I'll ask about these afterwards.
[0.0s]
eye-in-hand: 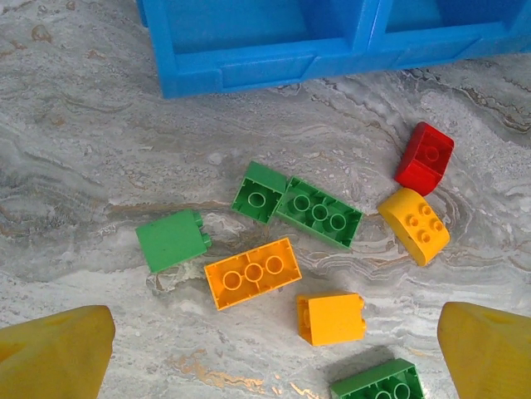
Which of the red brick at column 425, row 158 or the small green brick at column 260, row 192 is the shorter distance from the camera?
the small green brick
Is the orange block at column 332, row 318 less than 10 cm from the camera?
nope
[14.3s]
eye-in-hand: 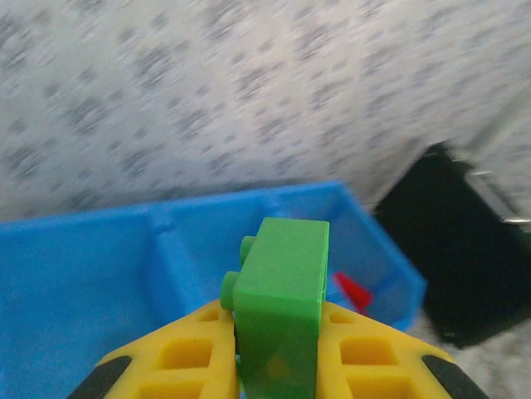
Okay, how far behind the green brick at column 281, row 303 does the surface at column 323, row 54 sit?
about 33.3 cm
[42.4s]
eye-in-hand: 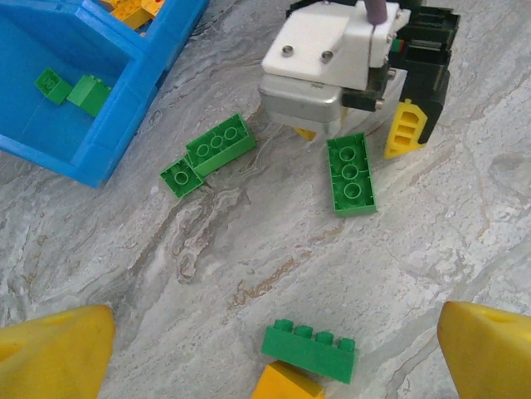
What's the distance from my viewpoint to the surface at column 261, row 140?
about 32.4 cm
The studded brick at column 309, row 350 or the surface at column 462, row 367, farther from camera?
the studded brick at column 309, row 350
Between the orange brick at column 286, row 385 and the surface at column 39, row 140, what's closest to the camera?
the orange brick at column 286, row 385
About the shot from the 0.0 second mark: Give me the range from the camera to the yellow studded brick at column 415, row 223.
about 26.6 cm
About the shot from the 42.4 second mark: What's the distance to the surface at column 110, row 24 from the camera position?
about 32.2 cm
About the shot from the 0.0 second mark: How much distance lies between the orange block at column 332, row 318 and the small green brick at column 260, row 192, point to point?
about 10.3 cm
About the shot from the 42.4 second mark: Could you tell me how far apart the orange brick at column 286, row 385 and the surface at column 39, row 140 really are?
about 45.3 cm
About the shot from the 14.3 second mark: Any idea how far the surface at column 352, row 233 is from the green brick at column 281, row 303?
about 47.2 cm
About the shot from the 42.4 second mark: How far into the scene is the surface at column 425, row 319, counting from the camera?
about 22.9 cm
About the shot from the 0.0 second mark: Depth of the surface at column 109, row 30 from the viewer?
about 26.5 cm
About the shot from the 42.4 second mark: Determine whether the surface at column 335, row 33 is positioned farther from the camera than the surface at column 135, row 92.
nope
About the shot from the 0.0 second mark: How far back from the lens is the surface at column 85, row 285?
about 22.8 cm
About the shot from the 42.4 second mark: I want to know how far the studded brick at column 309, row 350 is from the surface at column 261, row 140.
about 19.5 cm
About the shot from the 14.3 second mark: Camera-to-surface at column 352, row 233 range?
about 52.2 cm
